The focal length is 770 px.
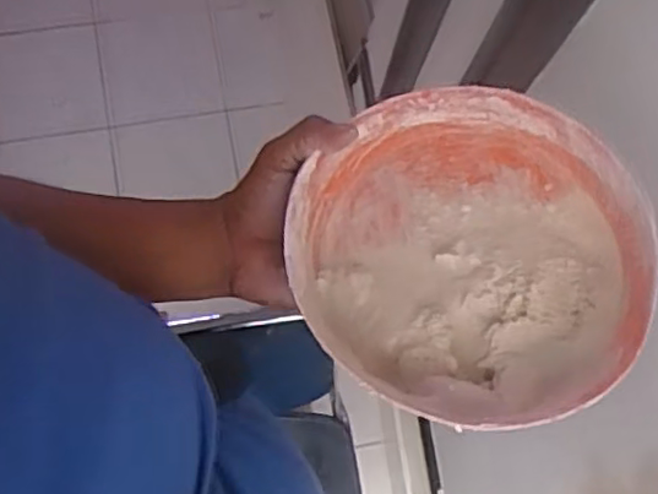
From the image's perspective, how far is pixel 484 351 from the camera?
1.529 feet

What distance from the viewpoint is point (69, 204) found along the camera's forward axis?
49.7 centimetres

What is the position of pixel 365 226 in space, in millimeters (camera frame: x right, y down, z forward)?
(24, -14, 501)

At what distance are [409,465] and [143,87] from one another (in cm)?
109.7

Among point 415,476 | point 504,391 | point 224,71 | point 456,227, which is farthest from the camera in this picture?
point 224,71

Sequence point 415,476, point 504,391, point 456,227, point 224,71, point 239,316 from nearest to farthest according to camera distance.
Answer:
point 504,391, point 456,227, point 239,316, point 415,476, point 224,71

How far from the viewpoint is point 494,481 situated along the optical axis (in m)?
1.114

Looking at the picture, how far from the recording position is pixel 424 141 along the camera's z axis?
516mm

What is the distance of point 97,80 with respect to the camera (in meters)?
1.874

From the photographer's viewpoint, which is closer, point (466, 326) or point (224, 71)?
point (466, 326)

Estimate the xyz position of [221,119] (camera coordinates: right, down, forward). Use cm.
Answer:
(-26.6, -31.6, 191.5)

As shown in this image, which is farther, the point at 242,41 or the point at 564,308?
the point at 242,41

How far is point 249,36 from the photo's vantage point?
1946mm

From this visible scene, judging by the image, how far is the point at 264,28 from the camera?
6.422ft

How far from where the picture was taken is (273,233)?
486 mm

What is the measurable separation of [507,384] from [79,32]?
5.509ft

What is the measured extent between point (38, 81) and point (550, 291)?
169.4 centimetres

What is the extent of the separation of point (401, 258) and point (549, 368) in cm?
11.4

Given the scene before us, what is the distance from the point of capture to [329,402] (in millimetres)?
1418

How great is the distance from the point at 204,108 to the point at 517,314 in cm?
155.4

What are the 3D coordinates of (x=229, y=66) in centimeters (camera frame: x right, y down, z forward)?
(-24.7, -45.1, 193.1)

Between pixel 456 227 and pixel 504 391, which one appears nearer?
pixel 504 391

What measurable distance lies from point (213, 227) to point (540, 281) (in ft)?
0.682
